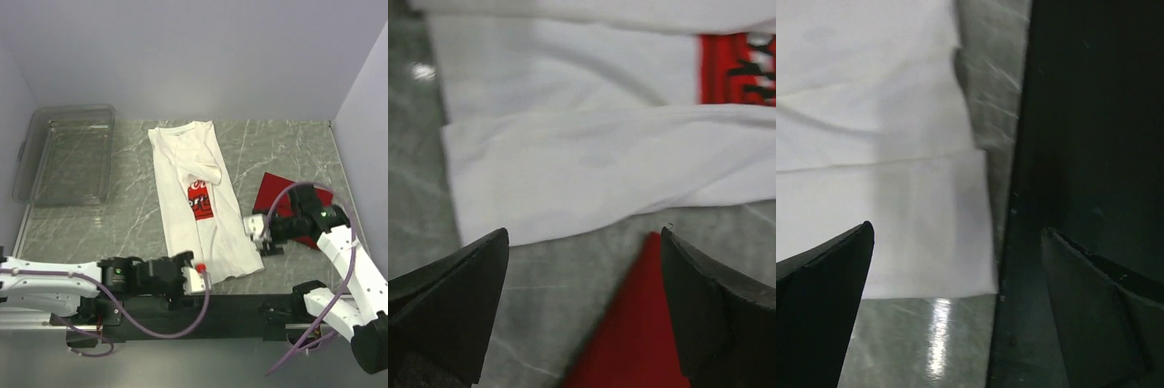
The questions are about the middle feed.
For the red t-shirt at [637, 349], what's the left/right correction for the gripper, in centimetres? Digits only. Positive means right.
4.4

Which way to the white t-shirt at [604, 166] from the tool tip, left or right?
right

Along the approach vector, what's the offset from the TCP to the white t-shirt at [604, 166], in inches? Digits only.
4.7

